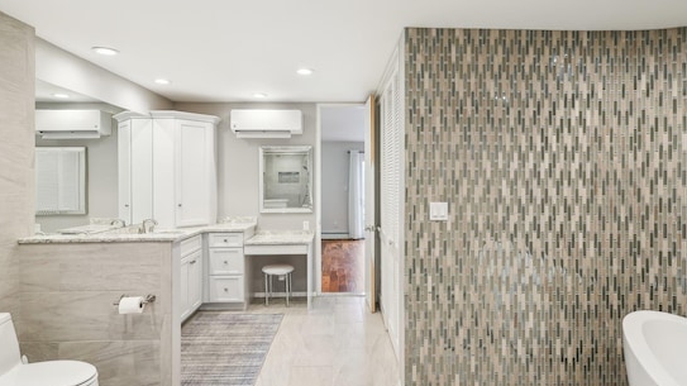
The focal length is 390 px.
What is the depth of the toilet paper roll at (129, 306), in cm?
231.4
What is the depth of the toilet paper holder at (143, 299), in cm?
238.9
